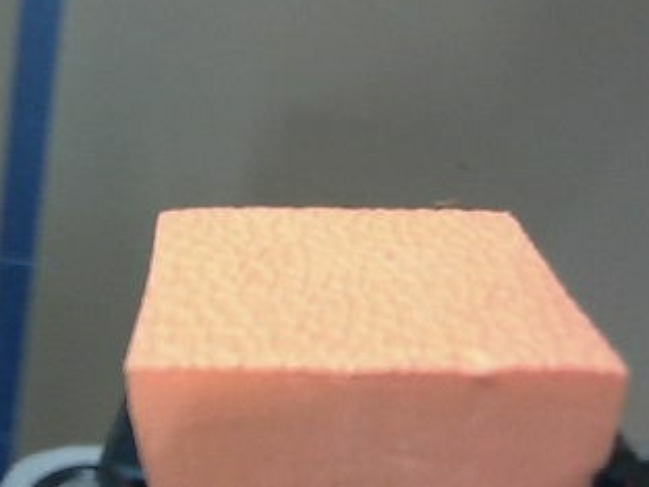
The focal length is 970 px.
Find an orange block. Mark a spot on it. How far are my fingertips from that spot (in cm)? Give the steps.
Where the fingertips would meet: pixel (350, 401), depth ~ 15.9 cm
Orange block: pixel (376, 396), depth ~ 11.7 cm
Forward = object depth - fingertip depth = 11.7 - 15.9 = -4.2 cm
Right of the fingertips ~ 0.0 cm
Down from the fingertips ~ -1.1 cm
Straight-line distance = sqrt(forward**2 + right**2 + down**2) = sqrt((-4.2)**2 + 0.0**2 + (-1.1)**2) = 4.3 cm
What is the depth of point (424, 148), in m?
0.221
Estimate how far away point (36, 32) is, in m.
0.213
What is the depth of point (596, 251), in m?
0.228
